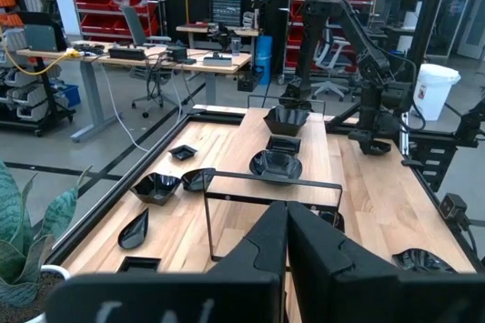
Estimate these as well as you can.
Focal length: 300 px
Query: Hey, how wide's the glossy black square dish near <156, 186>? A rough figure will do.
Result: approximately 8cm
Query: From this vantage point, how far off is the glossy black square dish near <156, 186>? A rough figure will do.
Result: approximately 66cm
Query: Report the depth value at the small glossy black square plate near <182, 153>. A rough figure will do.
Result: approximately 84cm
